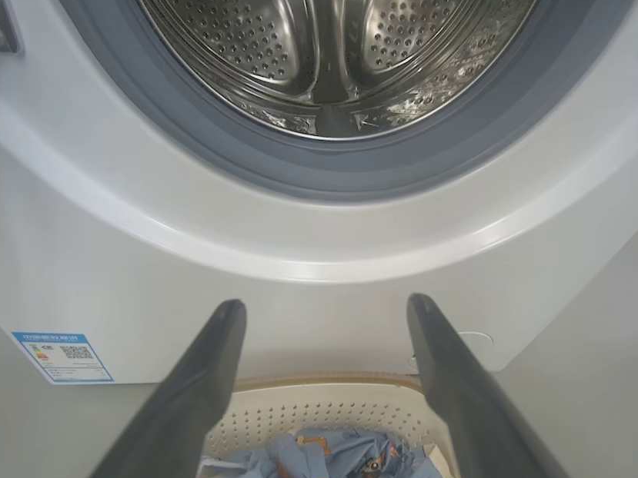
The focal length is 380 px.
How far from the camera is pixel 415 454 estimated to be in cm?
33.9

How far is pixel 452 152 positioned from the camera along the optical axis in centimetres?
27.2

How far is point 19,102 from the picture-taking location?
0.209 m

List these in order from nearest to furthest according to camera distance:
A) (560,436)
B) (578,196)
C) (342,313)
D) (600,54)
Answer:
1. (600,54)
2. (578,196)
3. (342,313)
4. (560,436)

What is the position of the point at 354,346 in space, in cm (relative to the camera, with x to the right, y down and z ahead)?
(3.9, 12.0, 42.3)

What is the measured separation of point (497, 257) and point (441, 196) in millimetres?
85

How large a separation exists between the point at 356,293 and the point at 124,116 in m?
0.229

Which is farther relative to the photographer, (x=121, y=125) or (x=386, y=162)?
(x=386, y=162)

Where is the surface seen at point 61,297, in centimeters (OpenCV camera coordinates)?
(-20.7, 4.7, 31.2)

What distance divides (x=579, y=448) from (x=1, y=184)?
637 mm

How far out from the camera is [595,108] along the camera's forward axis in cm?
25.3

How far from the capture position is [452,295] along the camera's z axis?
1.215ft

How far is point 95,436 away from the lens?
15.97 inches

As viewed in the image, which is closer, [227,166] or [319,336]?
[227,166]

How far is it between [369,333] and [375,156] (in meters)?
0.203

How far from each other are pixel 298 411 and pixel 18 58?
34.5 cm

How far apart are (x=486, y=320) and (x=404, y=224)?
17.9 cm

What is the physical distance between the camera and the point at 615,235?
32.9 centimetres

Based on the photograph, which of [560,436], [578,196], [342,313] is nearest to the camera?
[578,196]

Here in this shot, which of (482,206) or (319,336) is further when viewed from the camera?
(319,336)

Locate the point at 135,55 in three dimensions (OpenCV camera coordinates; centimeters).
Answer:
(-9.4, -9.4, 19.7)

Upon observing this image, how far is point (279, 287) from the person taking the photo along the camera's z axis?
33.1cm

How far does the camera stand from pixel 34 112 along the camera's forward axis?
214 mm
